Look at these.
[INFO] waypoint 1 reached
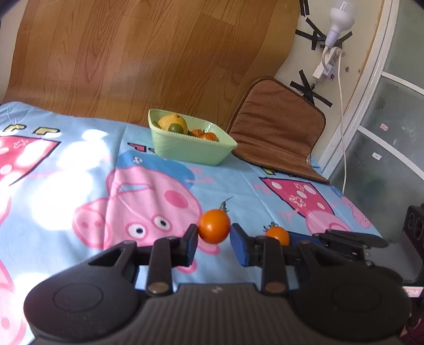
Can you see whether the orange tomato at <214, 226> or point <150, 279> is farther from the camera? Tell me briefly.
The orange tomato at <214, 226> is the more distant one.
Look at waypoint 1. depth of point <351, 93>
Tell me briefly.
Roughly 24.8 inches.
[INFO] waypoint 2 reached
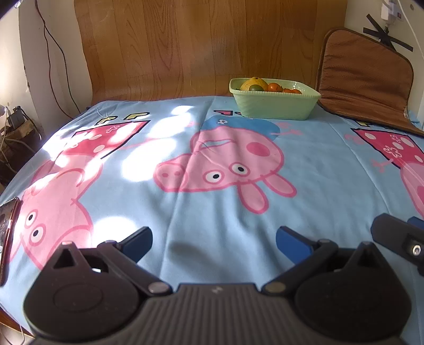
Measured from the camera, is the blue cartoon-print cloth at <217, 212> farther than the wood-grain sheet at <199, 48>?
nope
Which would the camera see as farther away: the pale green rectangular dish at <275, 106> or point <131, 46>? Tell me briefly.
I'd go with point <131, 46>.
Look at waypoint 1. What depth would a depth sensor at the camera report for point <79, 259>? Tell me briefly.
Roughly 5.2 inches.
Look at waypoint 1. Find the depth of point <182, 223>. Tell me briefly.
I'd estimate 8.9 inches.
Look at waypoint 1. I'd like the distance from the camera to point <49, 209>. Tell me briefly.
I'd estimate 6.0 inches.
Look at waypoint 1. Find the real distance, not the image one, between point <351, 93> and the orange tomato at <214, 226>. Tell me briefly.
About 33.5 inches.
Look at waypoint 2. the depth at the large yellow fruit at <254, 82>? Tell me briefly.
It's about 14.0 inches away.
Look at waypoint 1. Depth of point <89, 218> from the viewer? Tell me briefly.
It's about 6.8 inches away.
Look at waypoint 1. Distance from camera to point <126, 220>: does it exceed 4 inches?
yep
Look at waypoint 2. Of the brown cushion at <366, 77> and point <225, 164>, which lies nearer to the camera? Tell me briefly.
Point <225, 164>, it seems.
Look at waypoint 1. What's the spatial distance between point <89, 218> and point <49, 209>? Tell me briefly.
About 2.0 inches.
